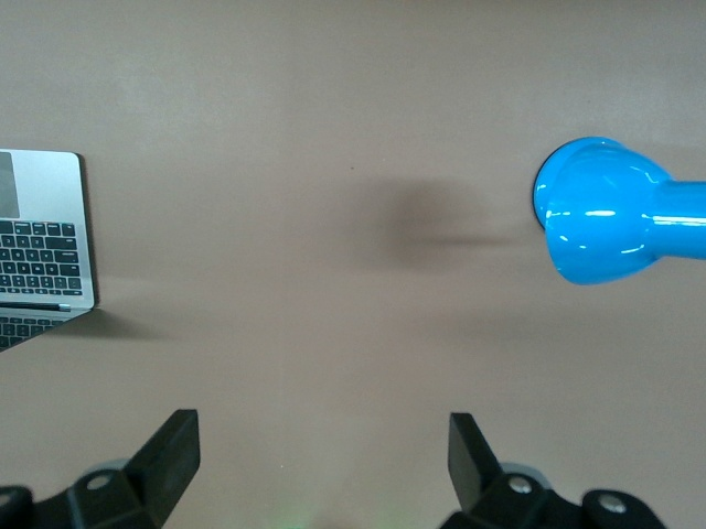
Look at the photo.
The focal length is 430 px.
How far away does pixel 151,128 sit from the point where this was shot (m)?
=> Approx. 0.541 metres.
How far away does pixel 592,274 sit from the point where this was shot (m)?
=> Approx. 0.355 metres.
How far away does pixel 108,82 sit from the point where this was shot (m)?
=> Approx. 0.528 metres.
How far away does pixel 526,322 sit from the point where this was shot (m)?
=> Approx. 0.604 metres.
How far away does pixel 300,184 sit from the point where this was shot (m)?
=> Approx. 0.559 metres.
